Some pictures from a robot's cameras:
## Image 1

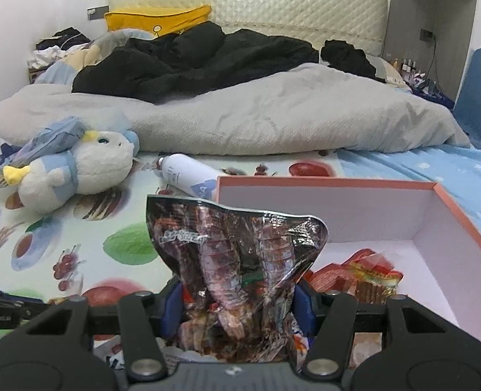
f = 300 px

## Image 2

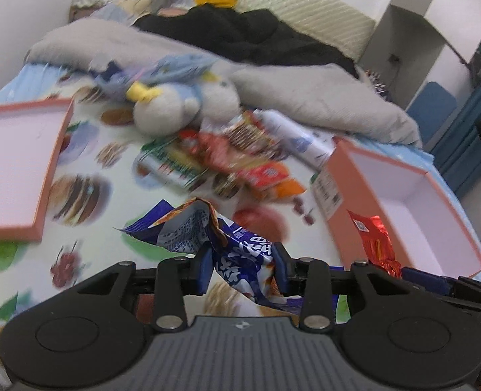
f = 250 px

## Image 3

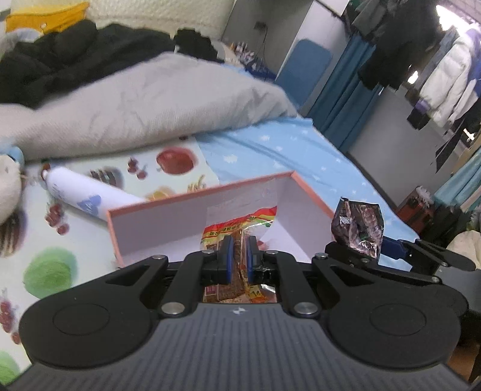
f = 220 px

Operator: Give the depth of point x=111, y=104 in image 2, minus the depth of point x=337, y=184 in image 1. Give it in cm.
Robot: 9.0 centimeters.
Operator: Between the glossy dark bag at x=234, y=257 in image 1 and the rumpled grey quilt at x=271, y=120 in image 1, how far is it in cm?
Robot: Around 53.6 centimeters.
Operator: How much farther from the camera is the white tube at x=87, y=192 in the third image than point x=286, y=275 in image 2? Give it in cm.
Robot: 19.6 centimeters.
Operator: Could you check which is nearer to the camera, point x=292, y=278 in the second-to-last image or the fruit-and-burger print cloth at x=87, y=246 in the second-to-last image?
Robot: Point x=292, y=278 in the second-to-last image.
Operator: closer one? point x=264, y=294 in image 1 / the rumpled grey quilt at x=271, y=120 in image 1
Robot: Point x=264, y=294 in image 1.
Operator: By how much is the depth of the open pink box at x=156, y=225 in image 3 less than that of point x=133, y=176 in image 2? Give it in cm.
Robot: 7.4 centimeters.
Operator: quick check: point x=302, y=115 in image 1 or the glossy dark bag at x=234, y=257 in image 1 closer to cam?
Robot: The glossy dark bag at x=234, y=257 in image 1.
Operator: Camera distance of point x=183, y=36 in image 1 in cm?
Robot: Around 83.3 centimeters.
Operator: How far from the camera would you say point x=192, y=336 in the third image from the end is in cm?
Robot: Around 11.4 centimeters.
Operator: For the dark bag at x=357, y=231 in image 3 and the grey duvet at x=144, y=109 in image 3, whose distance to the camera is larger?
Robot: The grey duvet.
